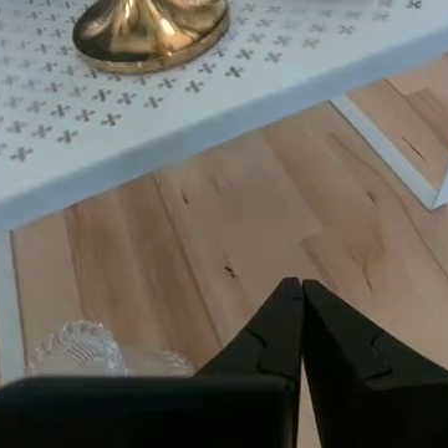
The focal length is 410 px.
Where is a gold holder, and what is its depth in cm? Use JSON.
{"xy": [140, 36], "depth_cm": 15.0}
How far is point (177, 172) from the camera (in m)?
0.33
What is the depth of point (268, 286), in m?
0.27
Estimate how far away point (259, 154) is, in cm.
33.3
